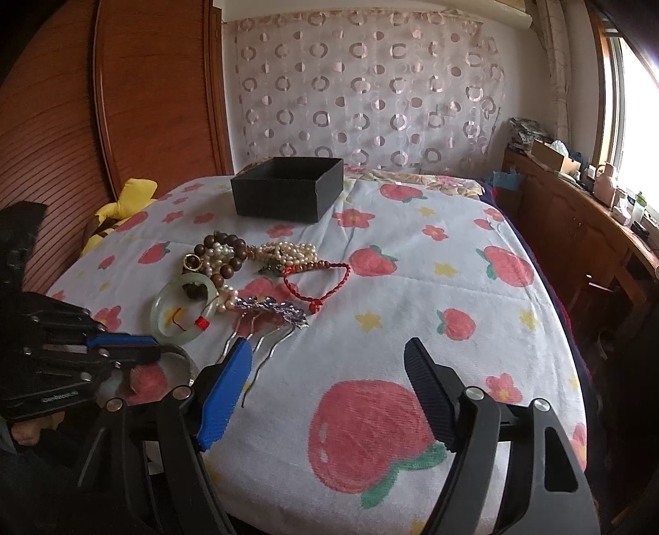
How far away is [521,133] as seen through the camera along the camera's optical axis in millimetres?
1303

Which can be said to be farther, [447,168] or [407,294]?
[447,168]

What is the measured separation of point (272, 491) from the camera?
3.86 inches

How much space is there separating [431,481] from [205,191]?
55.2 centimetres

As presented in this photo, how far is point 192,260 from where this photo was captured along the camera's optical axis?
24.5 centimetres

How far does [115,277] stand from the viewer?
24.3 cm

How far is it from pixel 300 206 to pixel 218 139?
1304 mm

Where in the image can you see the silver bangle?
(181, 356)

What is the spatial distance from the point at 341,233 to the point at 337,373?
0.18m

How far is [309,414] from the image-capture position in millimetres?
137

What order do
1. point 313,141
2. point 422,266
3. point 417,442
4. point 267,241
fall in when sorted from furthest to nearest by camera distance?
1. point 313,141
2. point 267,241
3. point 422,266
4. point 417,442

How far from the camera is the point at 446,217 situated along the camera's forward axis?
0.34 m

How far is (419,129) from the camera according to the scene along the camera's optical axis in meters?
1.71

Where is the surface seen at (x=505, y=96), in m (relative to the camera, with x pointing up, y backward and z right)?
(1.470, -1.263, 1.439)

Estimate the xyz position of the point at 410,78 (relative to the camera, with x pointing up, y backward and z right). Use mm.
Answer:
(1551, -1442, 641)

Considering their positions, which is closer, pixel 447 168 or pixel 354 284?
pixel 354 284

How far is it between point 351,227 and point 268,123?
2.15m

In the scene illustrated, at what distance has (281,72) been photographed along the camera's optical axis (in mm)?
1587
